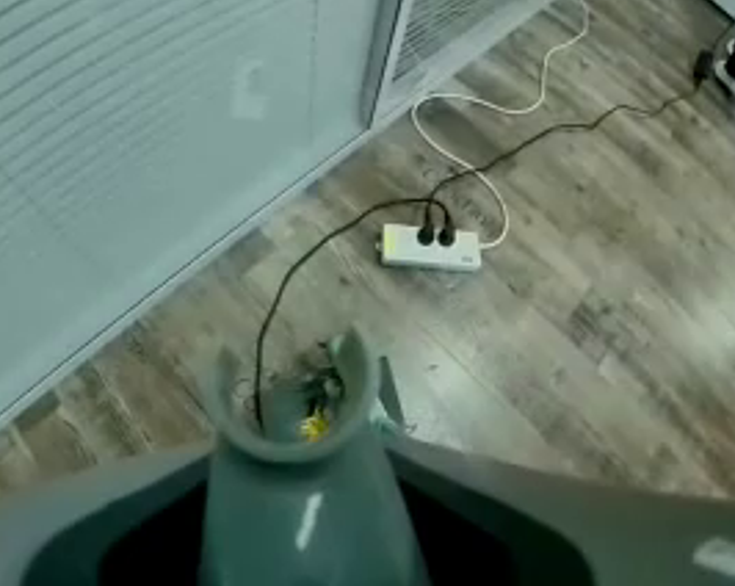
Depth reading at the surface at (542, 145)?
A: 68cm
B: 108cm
B
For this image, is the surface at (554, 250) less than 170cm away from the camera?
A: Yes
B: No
A
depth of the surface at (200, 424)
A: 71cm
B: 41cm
A
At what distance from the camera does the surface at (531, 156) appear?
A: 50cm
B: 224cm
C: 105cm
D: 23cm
C
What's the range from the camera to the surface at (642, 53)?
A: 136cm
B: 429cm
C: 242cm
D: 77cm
A
